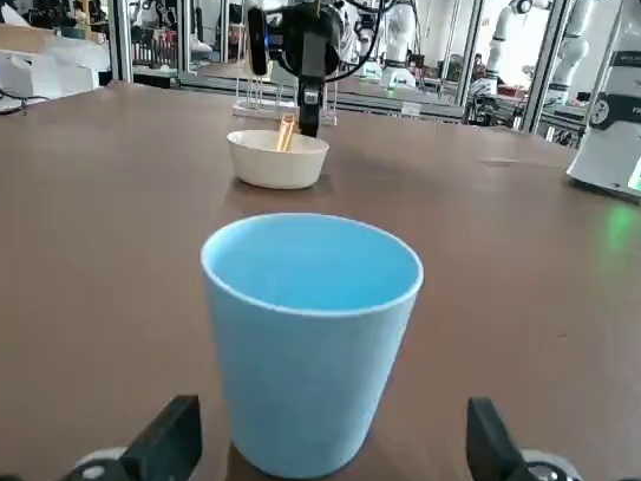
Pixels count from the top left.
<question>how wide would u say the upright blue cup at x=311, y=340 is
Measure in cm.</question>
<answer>I'd put it at 6.3 centimeters.</answer>
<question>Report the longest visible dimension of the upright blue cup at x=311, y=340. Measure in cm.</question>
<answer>About 10.1 centimeters.</answer>
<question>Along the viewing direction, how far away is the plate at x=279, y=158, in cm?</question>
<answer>Maybe 49.6 centimeters.</answer>
